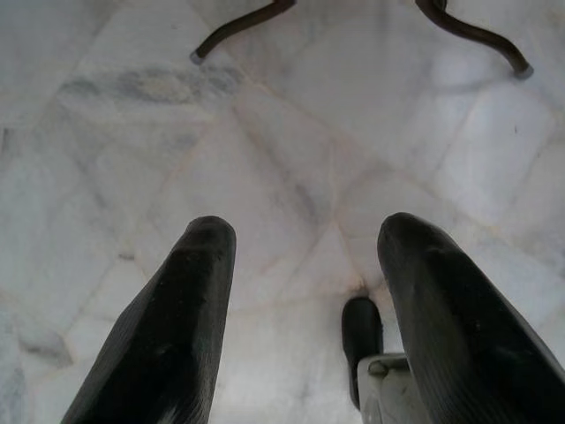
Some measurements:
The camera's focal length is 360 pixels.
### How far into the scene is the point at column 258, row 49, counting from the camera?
Measured from the camera, the point at column 258, row 49 is 75.2 cm away.

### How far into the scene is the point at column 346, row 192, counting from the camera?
Measured from the camera, the point at column 346, row 192 is 69.1 cm away.

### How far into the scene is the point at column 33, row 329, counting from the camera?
Measured from the camera, the point at column 33, row 329 is 74.3 cm away.

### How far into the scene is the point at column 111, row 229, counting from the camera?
Measured from the camera, the point at column 111, row 229 is 74.7 cm away.

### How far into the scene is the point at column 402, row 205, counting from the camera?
Measured from the camera, the point at column 402, row 205 is 67.8 cm away.

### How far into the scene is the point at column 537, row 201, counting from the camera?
Measured from the camera, the point at column 537, row 201 is 65.6 cm away.

